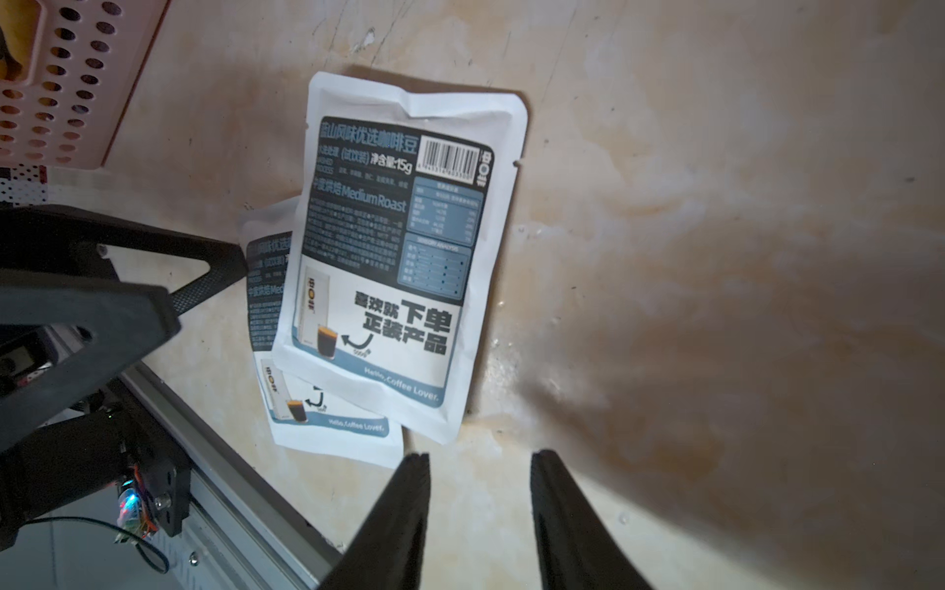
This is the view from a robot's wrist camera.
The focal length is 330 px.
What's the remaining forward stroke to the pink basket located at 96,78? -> 21.7 centimeters
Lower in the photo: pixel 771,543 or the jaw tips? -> Pixel 771,543
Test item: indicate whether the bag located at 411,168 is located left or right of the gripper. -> Left
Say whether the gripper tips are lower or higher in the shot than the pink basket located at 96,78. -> Lower
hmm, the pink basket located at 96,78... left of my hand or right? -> Left
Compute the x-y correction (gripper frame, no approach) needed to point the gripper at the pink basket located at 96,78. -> Left by 28.2 centimeters, up by 10.9 centimeters
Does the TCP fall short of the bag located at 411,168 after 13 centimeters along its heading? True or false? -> False
